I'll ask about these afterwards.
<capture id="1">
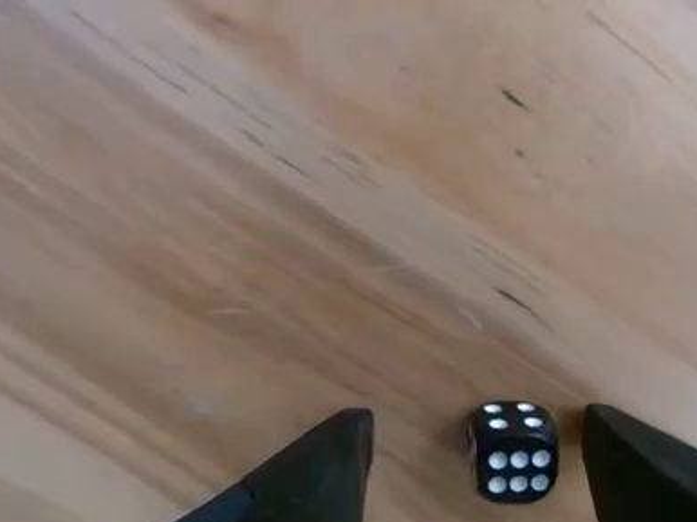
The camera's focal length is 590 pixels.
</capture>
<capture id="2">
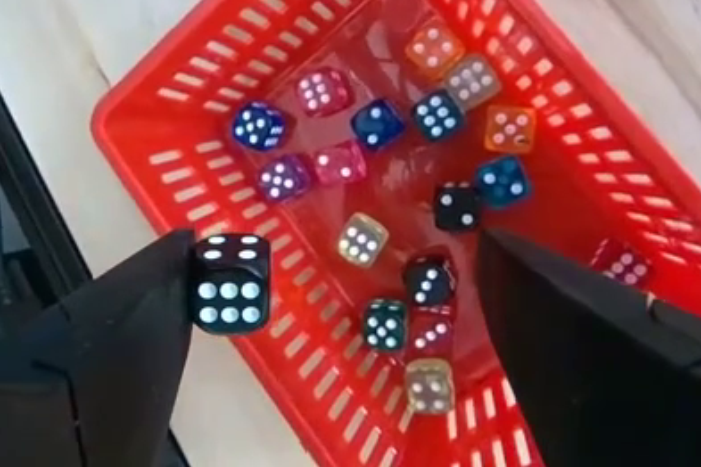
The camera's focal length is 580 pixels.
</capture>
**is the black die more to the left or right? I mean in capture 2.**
left

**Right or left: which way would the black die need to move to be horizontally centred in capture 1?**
left

